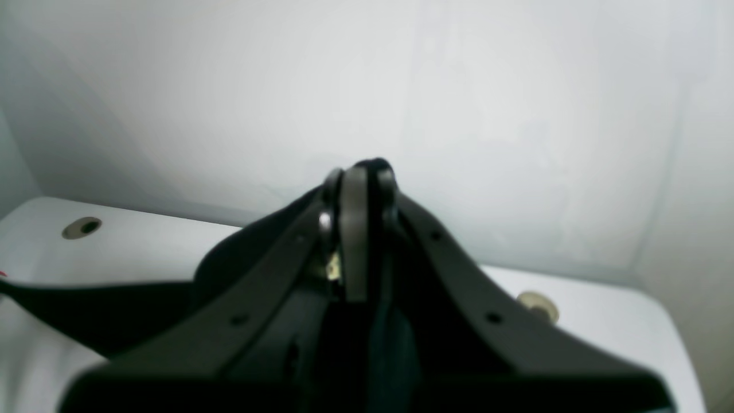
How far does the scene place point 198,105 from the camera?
607mm

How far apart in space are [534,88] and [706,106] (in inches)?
9.90

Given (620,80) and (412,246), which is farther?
(620,80)

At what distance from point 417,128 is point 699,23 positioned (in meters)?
0.402

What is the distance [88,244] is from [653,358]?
3.353 feet

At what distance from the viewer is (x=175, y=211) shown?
766 mm

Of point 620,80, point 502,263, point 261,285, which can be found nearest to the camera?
point 261,285

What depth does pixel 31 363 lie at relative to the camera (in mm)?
437

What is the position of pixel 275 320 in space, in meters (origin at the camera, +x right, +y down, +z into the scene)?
(-0.018, 0.022, 0.060)

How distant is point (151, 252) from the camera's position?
620 mm

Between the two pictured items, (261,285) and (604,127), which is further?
(604,127)

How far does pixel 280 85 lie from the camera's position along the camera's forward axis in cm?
55.8

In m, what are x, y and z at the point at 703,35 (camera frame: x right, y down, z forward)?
(0.461, -0.235, 0.420)

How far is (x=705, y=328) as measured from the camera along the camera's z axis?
670 millimetres

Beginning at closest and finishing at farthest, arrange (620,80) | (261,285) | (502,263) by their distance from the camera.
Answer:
(261,285)
(620,80)
(502,263)

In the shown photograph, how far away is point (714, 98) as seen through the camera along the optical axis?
1.491 ft

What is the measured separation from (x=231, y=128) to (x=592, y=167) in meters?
0.667

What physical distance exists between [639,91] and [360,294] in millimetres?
585

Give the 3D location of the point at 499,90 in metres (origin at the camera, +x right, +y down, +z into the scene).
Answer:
(0.211, -0.186, 0.500)

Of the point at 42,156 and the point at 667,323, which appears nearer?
the point at 667,323

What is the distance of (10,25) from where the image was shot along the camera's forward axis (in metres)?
0.587

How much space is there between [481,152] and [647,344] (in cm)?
39.4

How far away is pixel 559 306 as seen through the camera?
52.7 centimetres
